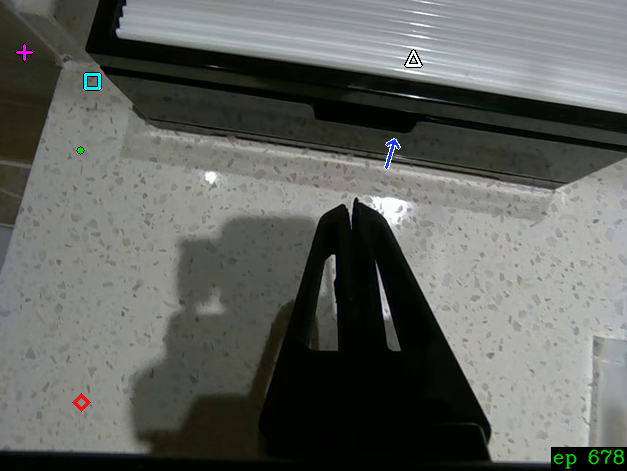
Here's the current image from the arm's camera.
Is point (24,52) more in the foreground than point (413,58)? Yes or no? No
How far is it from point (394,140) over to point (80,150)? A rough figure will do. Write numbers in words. Seventeen centimetres
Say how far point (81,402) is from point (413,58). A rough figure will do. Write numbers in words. Twenty-two centimetres
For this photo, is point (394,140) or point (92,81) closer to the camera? Point (394,140)
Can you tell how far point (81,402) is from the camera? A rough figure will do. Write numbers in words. Twenty-one centimetres
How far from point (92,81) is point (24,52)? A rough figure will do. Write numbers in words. Four centimetres
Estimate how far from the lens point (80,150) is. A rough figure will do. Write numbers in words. Twenty-three centimetres
